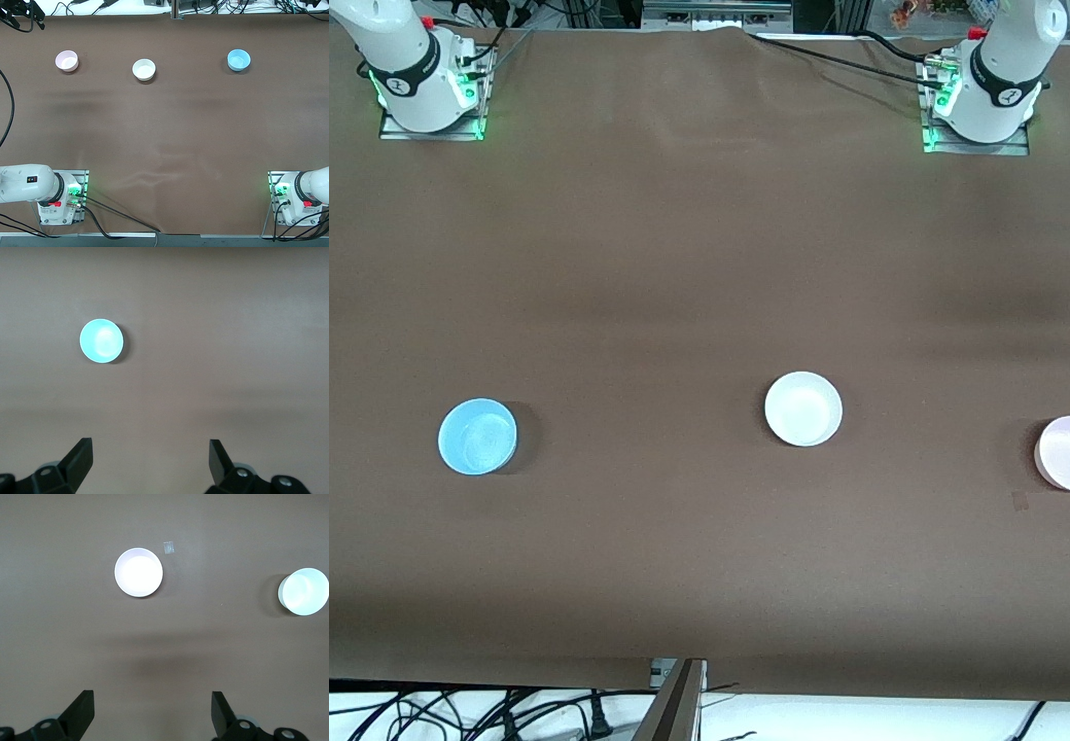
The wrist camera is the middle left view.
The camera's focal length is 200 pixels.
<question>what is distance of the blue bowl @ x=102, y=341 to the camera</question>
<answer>~58.1 centimetres</answer>
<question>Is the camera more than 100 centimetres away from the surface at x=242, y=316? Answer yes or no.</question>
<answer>no</answer>
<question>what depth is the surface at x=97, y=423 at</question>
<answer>~61.8 centimetres</answer>
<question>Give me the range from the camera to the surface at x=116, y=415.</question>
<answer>~61.4 centimetres</answer>
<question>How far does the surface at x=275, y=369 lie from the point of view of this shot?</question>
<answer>~59.1 centimetres</answer>
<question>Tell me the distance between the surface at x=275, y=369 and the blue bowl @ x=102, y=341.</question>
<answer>~51.9 centimetres</answer>
